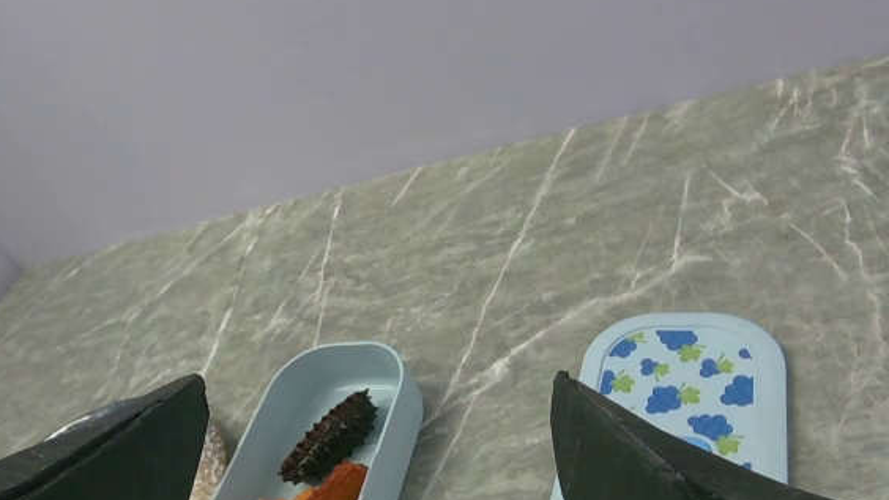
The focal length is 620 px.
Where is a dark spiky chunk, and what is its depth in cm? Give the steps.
Pixel: (344, 428)
Opposite edges: (291, 482), (370, 403)
Apparent size = √((370 − 291)² + (482 − 403)²) = 112 px
Physical size ≈ 6.7 cm
Distance from the camera = focal length × physical size / apparent size = 620 × 6.7 / 112 = 37.1 cm
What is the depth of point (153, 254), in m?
0.738
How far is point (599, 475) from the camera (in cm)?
11.2
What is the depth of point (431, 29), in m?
0.526
